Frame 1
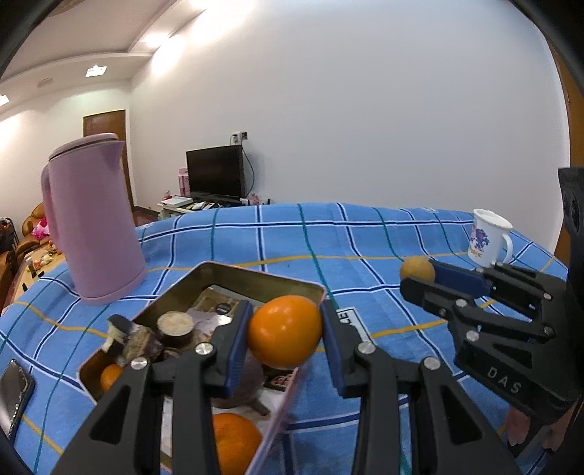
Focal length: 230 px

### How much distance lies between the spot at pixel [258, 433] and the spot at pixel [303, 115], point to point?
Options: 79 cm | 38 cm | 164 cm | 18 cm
164 cm

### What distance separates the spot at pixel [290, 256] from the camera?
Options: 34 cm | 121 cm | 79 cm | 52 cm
34 cm

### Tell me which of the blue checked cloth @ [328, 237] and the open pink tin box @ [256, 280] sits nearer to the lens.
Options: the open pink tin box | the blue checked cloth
the open pink tin box

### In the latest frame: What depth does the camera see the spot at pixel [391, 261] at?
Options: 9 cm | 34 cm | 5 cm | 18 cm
34 cm

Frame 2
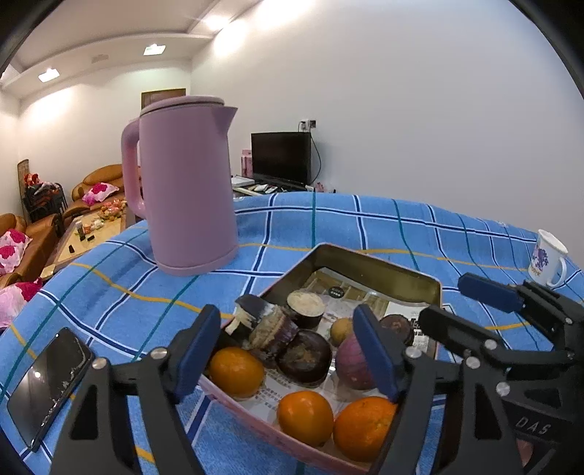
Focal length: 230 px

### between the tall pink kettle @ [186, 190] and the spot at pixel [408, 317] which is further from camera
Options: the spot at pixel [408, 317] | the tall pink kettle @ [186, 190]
the tall pink kettle @ [186, 190]

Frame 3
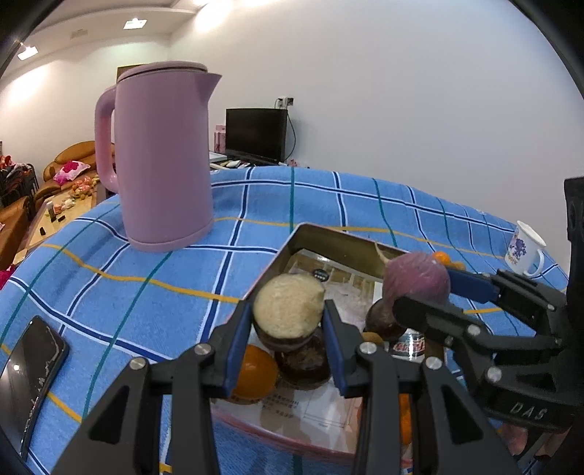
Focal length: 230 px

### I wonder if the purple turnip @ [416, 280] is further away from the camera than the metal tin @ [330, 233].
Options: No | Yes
No

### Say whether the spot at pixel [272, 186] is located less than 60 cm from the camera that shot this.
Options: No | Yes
Yes

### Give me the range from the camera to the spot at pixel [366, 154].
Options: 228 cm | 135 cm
135 cm

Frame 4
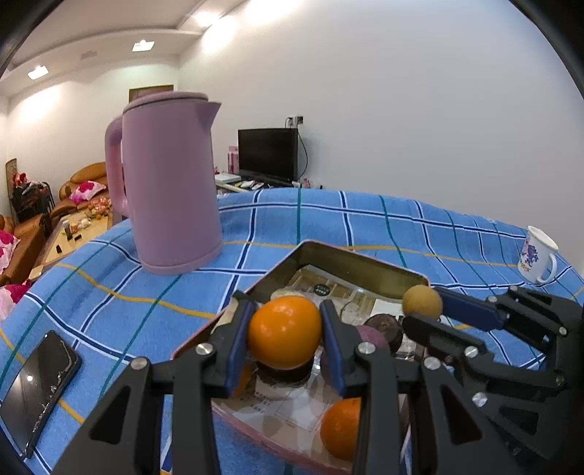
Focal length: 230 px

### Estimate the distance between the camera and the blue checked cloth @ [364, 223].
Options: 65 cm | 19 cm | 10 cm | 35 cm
35 cm

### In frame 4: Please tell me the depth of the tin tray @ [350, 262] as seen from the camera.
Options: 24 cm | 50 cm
24 cm

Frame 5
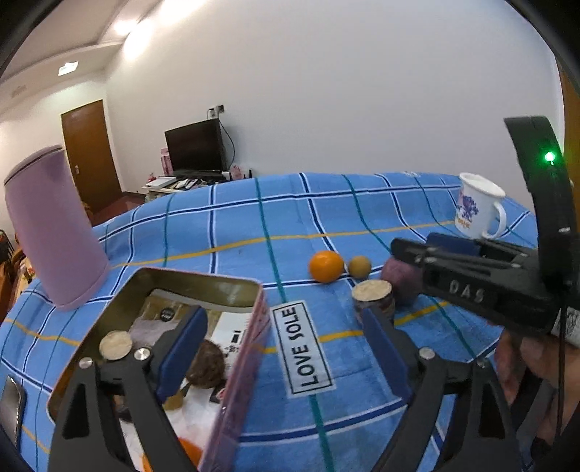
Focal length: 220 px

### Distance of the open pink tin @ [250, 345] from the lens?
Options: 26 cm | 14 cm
14 cm

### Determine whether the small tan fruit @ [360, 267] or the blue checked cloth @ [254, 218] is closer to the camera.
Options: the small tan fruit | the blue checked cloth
the small tan fruit

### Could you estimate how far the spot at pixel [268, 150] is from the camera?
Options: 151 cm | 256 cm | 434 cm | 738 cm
151 cm

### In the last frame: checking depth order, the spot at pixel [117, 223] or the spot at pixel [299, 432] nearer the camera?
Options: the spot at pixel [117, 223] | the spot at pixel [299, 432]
the spot at pixel [299, 432]

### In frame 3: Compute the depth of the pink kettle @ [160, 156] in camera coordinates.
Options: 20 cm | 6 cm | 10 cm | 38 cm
20 cm

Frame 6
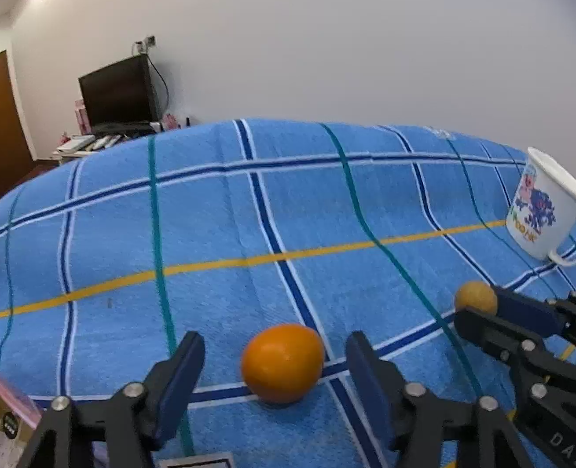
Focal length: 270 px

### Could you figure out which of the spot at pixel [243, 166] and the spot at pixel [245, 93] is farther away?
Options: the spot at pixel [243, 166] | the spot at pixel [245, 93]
the spot at pixel [245, 93]

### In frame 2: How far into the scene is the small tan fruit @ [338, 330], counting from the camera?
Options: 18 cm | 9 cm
18 cm

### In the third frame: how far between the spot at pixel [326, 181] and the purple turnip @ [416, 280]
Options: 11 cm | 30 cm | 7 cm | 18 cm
30 cm

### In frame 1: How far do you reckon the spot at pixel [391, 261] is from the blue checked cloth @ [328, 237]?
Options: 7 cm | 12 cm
12 cm

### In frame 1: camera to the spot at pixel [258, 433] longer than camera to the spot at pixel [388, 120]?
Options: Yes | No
No

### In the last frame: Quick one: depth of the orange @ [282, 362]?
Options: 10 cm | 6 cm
10 cm

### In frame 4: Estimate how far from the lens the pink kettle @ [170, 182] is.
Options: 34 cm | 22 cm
22 cm

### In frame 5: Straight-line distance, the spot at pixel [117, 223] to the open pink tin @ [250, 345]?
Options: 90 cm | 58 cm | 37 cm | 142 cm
37 cm

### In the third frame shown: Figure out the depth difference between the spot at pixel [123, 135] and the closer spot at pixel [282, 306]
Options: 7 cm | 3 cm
7 cm

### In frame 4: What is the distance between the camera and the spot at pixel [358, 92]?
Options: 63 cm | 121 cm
121 cm

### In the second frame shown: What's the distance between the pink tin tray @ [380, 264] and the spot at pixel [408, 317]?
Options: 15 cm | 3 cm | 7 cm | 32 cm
7 cm

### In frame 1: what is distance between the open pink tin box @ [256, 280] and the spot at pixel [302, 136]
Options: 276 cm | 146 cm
146 cm

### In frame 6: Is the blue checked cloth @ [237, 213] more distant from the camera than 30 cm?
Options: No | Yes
No

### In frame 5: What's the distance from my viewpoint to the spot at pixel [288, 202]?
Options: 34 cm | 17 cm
34 cm

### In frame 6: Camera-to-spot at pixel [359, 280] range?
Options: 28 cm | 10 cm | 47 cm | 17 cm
17 cm

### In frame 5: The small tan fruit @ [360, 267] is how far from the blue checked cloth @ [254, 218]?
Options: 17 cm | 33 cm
17 cm

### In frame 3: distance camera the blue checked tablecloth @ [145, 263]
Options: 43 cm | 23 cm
23 cm

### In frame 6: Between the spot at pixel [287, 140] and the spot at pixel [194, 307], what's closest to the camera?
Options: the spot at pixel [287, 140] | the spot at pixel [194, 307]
the spot at pixel [194, 307]

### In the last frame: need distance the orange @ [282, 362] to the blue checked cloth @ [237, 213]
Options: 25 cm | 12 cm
12 cm

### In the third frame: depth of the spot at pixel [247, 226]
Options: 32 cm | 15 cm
32 cm

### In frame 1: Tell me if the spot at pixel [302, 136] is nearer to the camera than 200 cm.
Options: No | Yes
Yes

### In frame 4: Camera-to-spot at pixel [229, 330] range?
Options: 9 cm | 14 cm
9 cm

